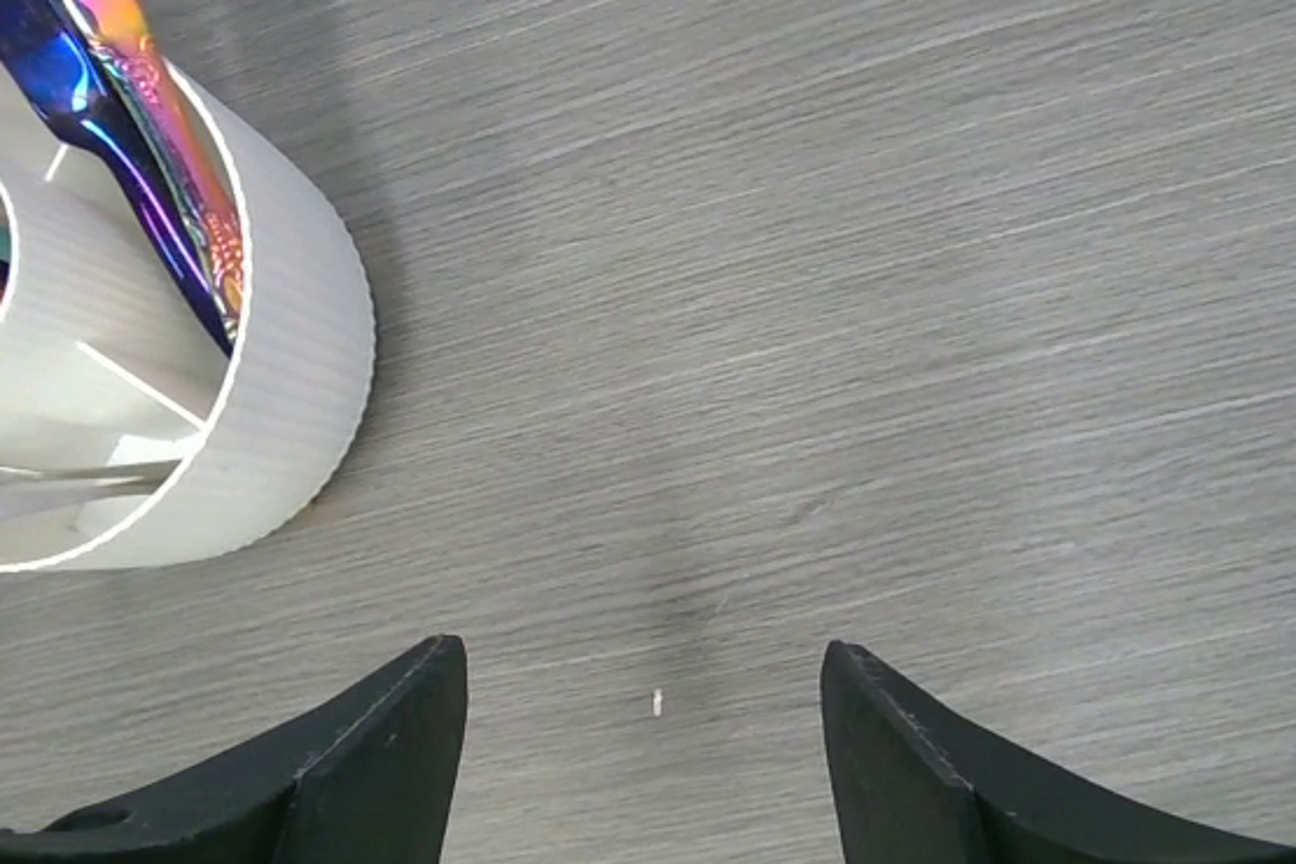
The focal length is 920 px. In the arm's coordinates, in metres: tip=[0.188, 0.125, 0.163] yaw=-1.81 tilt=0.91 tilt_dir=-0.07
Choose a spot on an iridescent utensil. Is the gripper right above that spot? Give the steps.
Iridescent utensil: at (71, 94)
Spot straight below the gripper: (742, 622)
Offset right in the image: about -0.151 m
Offset up in the image: about 0.130 m
Image right, in the arm's axes = (cos(yaw), sin(yaw)) = (cos(-1.81), sin(-1.81)) = (-0.237, -0.972)
Image up, in the arm's axes = (-sin(yaw), cos(yaw)) = (0.972, -0.237)
Move = offset right * image right + offset up * image up = -0.151 * (-0.237, -0.972) + 0.130 * (0.972, -0.237) = (0.162, 0.116) m
New position = tip + move = (0.188, 0.125) + (0.162, 0.116) = (0.350, 0.241) m
Length of the move = sqrt(0.162^2 + 0.116^2) = 0.199 m
Lined up (within 0.02 m)? 0.199 >= 0.02, so no
